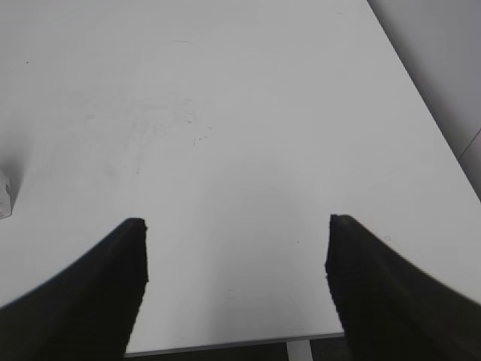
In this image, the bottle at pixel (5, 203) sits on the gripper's left.
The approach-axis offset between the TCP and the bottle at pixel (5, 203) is 24 centimetres.
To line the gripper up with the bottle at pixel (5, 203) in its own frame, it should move 24 centimetres to the left and 12 centimetres down.
